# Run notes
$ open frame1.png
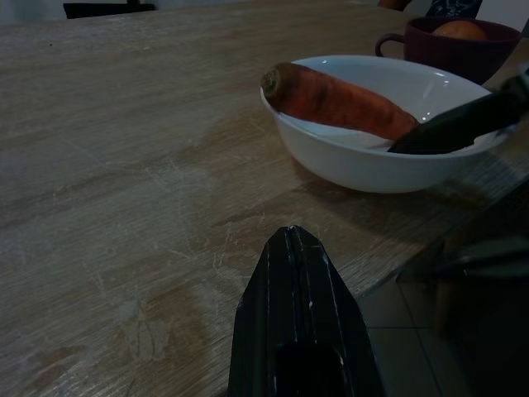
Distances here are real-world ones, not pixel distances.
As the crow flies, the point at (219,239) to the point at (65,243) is 83 mm.
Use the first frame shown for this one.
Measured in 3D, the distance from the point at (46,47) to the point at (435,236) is 512 mm.
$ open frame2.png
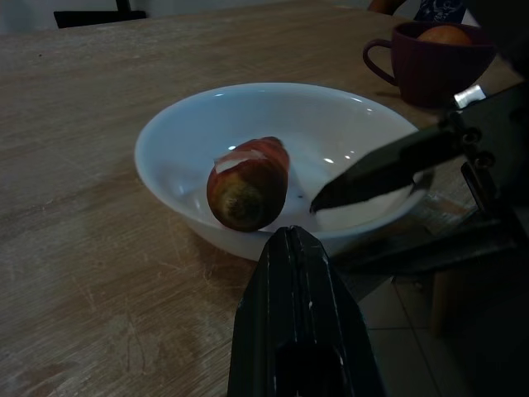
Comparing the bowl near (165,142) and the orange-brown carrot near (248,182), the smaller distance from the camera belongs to the orange-brown carrot.
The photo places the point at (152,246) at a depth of 184 mm.
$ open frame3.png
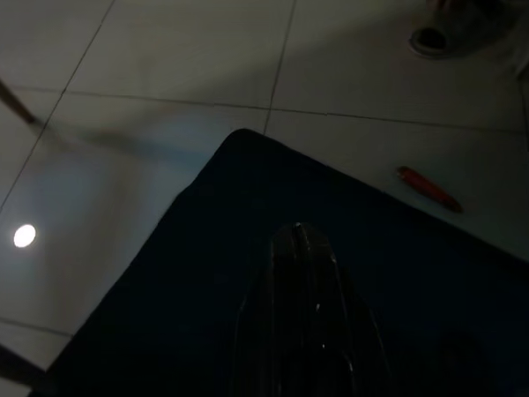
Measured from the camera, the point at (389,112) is 865 mm away.
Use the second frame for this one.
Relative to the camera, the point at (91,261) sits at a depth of 174 mm.
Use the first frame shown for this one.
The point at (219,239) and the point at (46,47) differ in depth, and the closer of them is the point at (219,239).
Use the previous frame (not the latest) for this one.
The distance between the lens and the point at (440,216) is 207 mm.
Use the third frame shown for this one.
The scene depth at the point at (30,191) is 855 mm.
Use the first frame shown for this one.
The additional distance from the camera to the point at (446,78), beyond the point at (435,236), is 47 mm.
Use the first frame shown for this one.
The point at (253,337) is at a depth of 67 mm.
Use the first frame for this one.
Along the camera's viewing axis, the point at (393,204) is 211 mm out.
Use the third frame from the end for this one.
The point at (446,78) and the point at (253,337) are 249 mm apart.
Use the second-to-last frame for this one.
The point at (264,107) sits 233 mm from the camera.
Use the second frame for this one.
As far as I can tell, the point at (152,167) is 171 mm from the camera.
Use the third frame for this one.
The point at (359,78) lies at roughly 907 mm from the camera.
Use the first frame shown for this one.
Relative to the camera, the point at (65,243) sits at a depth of 178 mm.
